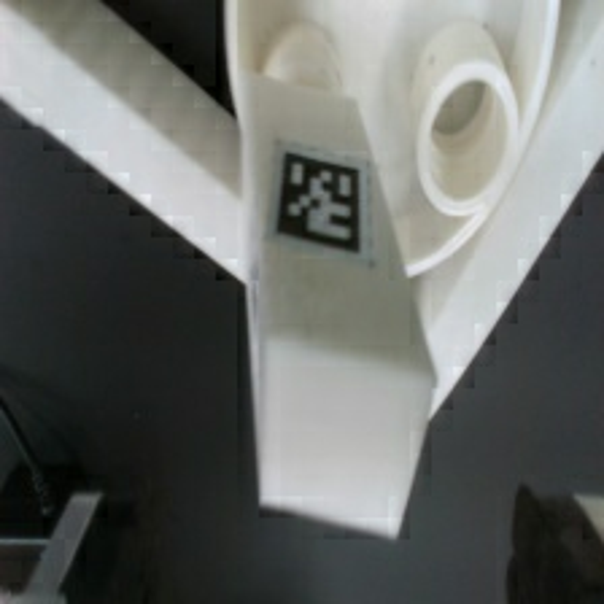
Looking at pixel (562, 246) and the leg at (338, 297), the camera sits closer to the leg at (338, 297).
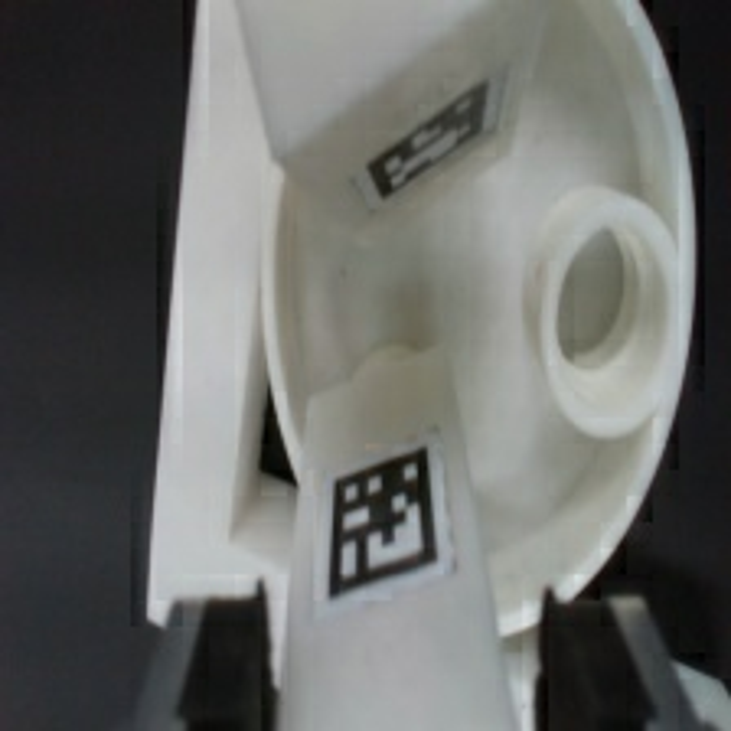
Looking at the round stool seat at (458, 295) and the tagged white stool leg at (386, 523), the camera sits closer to the tagged white stool leg.
